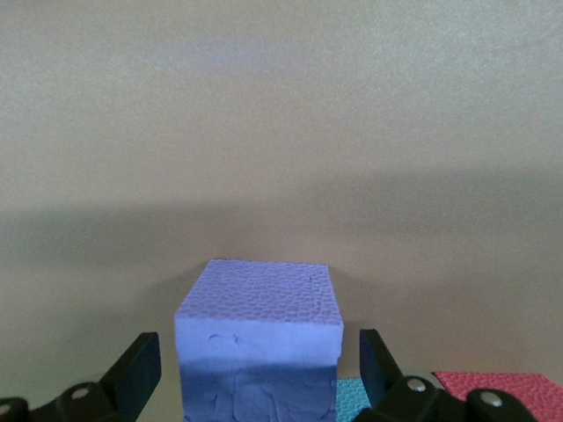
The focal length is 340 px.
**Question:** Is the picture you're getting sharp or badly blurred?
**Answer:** Fairly sharp, slightly grainy

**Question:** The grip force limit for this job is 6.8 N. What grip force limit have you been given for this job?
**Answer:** My grip force limit for this job is 6.8 N.

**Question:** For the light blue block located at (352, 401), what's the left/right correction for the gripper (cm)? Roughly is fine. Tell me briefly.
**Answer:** Maybe 5 cm right.

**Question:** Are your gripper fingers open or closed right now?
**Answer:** My gripper is open, with the two black fingers spread apart.

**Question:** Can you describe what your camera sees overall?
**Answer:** A textured purple-blue block stands between my two black gripper fingers. Parts of a teal object and a red object show near the right finger, and the plain beige surface around them has soft shadows across it.

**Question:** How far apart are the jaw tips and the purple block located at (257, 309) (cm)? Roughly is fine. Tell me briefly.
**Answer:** 4 cm in a straight line.

